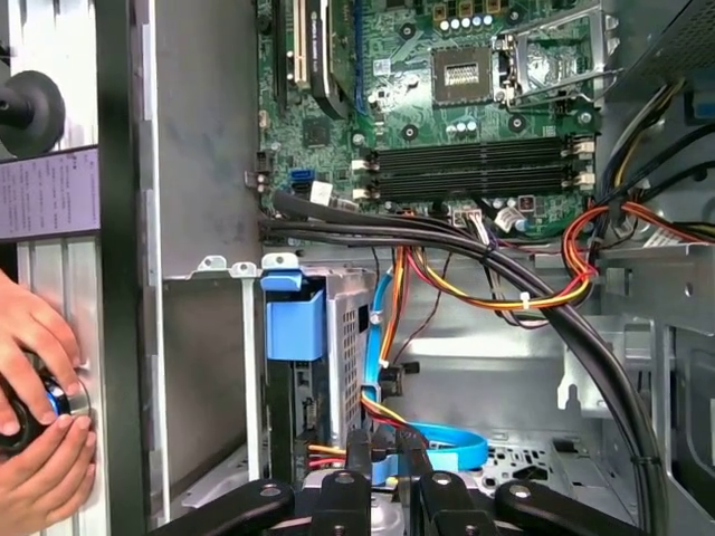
[request] Which one is closer up, the point at x=120, y=319 or the point at x=205, y=84?
[reply] point at x=120, y=319
[request] What is the true 3D distance from the point at x=201, y=72 to the point at x=344, y=37 (cm)? Number only.
[reply] 9.5
[request] How much distance separates the camera from the point at x=665, y=295 (cm)? Number only.
[reply] 20.1
